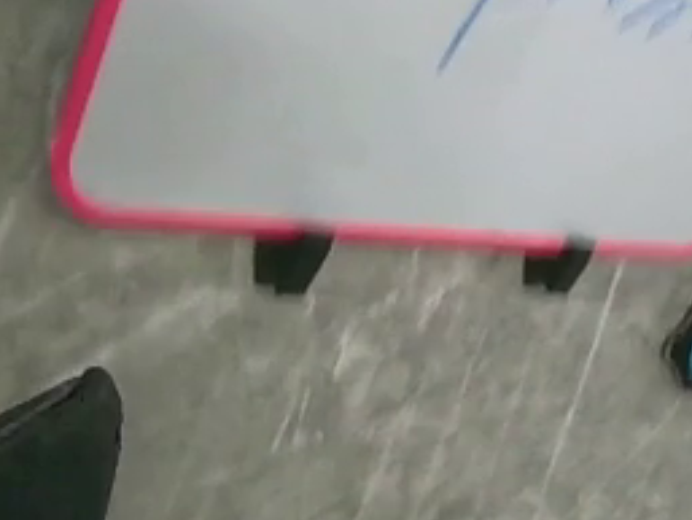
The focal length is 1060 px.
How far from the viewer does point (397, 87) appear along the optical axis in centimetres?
37.0

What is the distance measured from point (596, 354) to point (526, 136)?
0.539 feet

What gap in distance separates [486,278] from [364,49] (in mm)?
167

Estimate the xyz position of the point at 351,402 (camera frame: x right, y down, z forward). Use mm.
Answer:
(3, 60, 443)

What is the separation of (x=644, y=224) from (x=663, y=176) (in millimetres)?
29

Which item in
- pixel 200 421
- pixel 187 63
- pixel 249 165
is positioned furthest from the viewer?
pixel 200 421

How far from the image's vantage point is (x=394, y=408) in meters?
0.457

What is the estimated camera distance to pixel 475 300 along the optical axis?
1.584ft

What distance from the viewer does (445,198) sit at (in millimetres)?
419

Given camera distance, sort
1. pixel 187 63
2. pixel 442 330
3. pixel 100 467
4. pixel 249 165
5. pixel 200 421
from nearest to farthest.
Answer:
pixel 100 467 → pixel 187 63 → pixel 249 165 → pixel 200 421 → pixel 442 330

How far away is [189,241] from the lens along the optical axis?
1.304ft

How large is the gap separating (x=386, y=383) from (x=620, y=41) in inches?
6.77

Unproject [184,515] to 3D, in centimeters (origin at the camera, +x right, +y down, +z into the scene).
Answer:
(-5.9, 9.5, 39.8)

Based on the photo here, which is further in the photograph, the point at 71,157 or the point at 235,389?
the point at 235,389

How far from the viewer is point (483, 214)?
43.6 cm

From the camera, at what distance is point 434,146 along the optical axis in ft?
1.303

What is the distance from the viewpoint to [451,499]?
477 millimetres

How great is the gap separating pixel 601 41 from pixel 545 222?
0.296ft

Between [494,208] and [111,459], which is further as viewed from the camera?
[494,208]

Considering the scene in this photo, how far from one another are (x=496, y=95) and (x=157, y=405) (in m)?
0.169

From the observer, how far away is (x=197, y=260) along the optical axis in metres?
0.400

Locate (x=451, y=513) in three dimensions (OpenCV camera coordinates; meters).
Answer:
(0.048, 0.116, 0.478)

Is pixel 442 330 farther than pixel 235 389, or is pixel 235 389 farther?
pixel 442 330
